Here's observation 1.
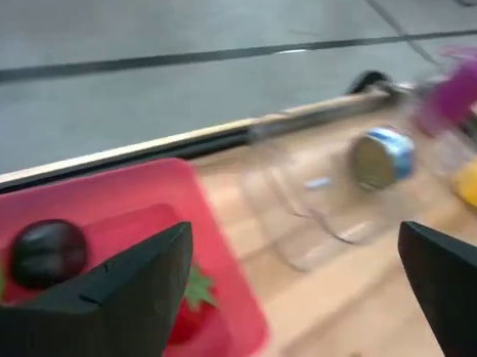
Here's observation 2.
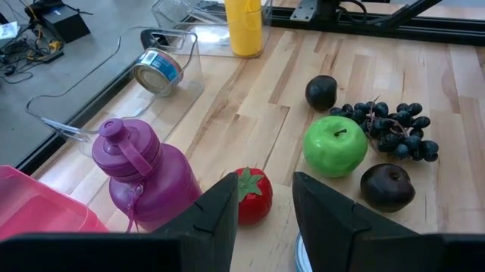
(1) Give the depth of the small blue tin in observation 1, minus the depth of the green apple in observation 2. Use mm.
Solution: 128
